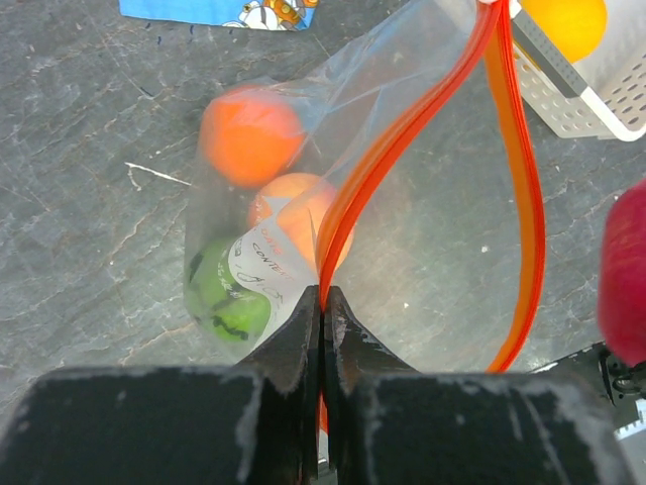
Where along the depth axis is pixel 489,132, counting from the camera, in inches? A rough figure will do. -> Roughly 15 in.
depth of pixel 291,97
(Unit: inches) A rough figure will do. -> The camera is 13 in from pixel 291,97.
Need depth of pixel 2,317 from the camera. (Unit: inches) A rough figure will do. -> I'd say 13 in.
What depth would a depth sensor at the camera report for pixel 142,210, in inches? A rough figure will do. -> 13 in from the camera.
Report the point-to-point distance between pixel 489,132 and pixel 341,54. (Unit: inches) A rough figure will do. -> Looks like 6 in.
Is pixel 341,54 nearer the camera than pixel 443,306 is? -> yes
Distance of pixel 44,309 from the lens, in inches? A rough figure will do. -> Roughly 13 in from the viewpoint.
